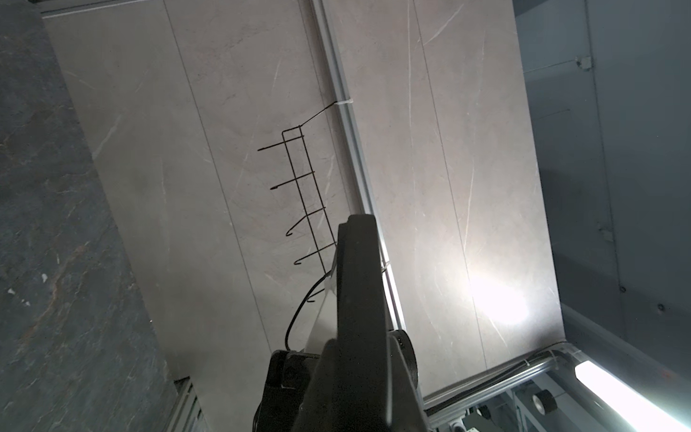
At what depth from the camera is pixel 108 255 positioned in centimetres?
57.1

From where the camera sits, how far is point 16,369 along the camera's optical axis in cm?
38.3

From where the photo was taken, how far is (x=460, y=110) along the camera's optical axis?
0.734 meters

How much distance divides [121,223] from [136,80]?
26.8 cm

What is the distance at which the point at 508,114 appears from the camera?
756mm

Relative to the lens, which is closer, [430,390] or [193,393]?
[193,393]

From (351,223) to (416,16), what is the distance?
0.730m

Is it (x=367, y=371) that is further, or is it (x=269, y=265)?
(x=269, y=265)

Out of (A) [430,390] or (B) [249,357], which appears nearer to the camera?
(B) [249,357]

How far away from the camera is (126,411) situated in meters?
0.541

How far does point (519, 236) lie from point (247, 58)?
0.775 m

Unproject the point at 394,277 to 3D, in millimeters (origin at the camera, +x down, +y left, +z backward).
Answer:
(133, -122, -789)

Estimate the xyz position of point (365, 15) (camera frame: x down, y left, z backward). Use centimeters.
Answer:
(-41.5, -4.5, -65.5)

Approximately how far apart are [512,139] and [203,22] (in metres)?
0.749

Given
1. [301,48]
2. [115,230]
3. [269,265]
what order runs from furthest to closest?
[269,265]
[301,48]
[115,230]

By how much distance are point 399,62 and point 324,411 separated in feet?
2.396

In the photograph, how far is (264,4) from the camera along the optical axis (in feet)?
2.044

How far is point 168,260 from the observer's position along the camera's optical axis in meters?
0.701

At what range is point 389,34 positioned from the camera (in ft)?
2.204

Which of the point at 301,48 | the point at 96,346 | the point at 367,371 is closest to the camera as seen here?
the point at 367,371

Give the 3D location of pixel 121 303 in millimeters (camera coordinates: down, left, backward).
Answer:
(134, 377, -581)

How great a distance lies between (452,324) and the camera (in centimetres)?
84.2

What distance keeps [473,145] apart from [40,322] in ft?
2.677
